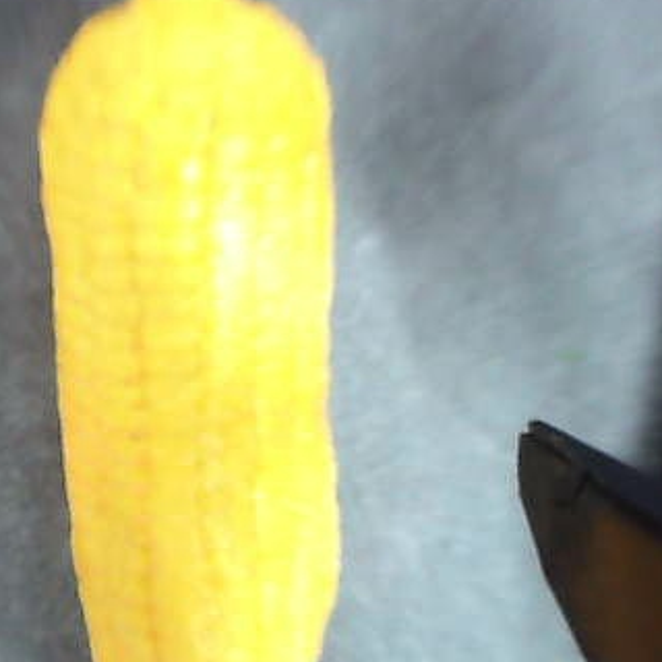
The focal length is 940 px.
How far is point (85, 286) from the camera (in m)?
0.135
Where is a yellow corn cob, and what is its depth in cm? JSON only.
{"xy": [183, 137], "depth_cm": 12.7}
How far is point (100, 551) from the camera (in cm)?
14.1
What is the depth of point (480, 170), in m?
0.179
